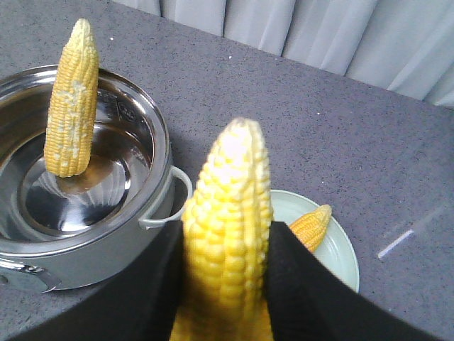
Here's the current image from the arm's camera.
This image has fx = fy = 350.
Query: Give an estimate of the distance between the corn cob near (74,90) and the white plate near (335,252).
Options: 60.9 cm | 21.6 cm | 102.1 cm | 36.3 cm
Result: 36.3 cm
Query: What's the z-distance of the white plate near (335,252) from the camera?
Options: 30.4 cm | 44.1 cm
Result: 44.1 cm
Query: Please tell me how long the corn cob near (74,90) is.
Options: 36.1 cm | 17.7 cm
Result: 17.7 cm
